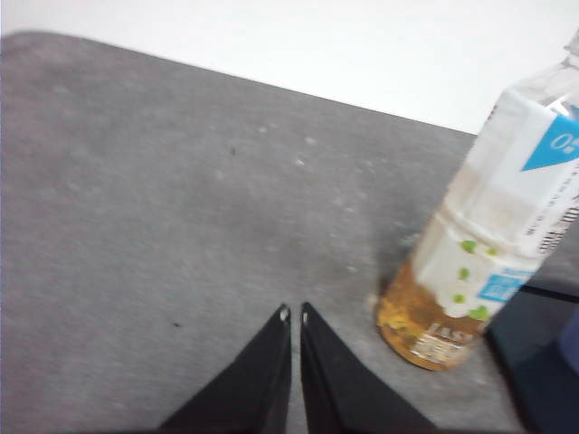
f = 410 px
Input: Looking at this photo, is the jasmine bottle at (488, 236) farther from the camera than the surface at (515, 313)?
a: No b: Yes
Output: a
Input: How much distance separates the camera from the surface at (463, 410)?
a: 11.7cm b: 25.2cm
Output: b
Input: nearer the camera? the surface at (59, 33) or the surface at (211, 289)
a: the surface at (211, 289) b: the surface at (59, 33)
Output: a
